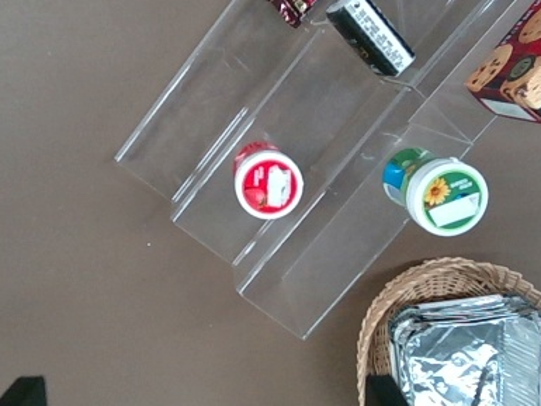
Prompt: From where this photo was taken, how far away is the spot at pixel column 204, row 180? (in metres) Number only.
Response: 0.581

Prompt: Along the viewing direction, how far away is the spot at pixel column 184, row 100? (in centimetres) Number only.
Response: 56.7

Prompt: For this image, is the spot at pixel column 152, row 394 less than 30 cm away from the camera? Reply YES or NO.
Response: NO

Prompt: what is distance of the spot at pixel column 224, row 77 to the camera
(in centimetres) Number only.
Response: 56.6

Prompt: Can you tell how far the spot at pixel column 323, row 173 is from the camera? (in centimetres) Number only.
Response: 59.5

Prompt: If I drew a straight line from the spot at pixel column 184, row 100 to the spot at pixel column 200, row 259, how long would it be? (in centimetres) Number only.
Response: 17.5

